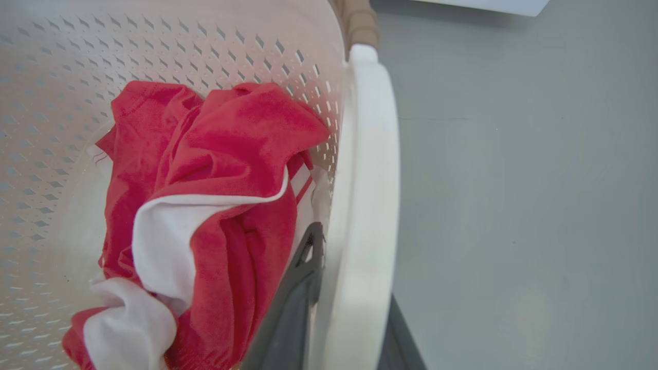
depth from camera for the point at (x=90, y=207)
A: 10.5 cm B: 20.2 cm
B
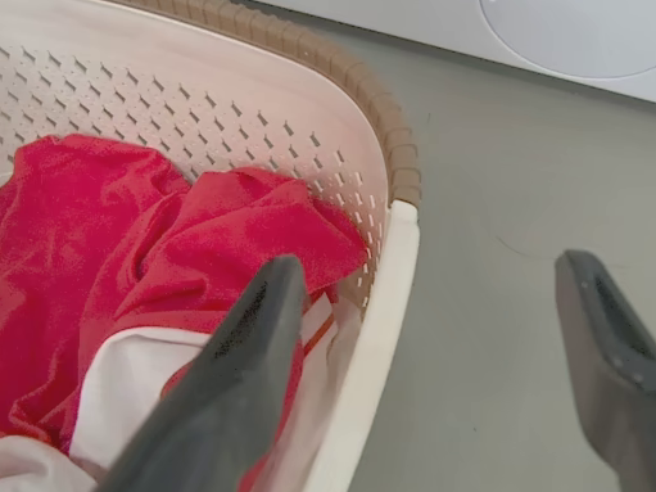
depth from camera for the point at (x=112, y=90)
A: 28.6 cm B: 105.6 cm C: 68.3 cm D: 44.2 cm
A
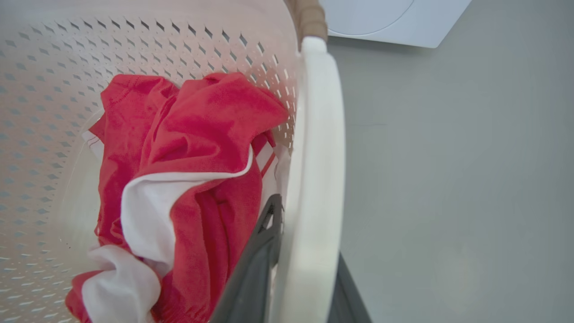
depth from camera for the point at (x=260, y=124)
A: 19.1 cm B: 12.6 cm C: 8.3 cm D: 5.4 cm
B
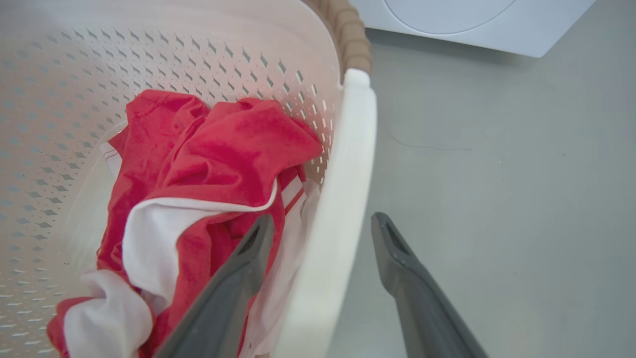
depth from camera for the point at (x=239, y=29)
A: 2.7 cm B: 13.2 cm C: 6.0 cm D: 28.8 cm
B
